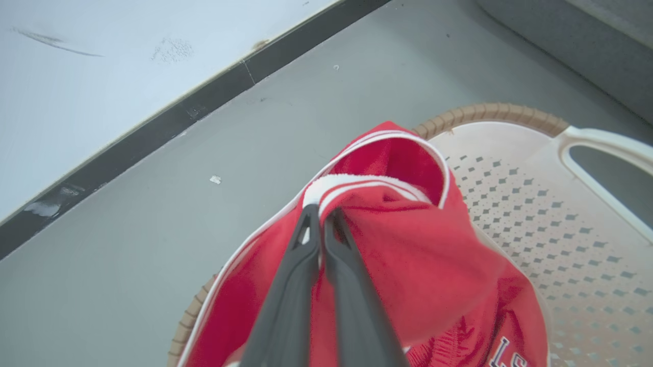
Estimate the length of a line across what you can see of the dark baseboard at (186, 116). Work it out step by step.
True size ~ 4.0 cm
Endpoints: (176, 102), (192, 125)
Size in the image = sqrt((192 - 176)**2 + (125 - 102)**2) = 28 px
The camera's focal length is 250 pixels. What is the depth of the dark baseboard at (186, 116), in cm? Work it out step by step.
Depth = focal length * true size / size in the image = 250 * 4.0 / 28 = 35.7 cm
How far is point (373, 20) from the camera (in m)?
0.413
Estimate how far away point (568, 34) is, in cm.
26.7
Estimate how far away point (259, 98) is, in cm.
38.4
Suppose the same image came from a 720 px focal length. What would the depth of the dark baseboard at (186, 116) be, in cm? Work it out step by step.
Depth = focal length * true size / size in the image = 720 * 4.0 / 28 = 102.9 cm
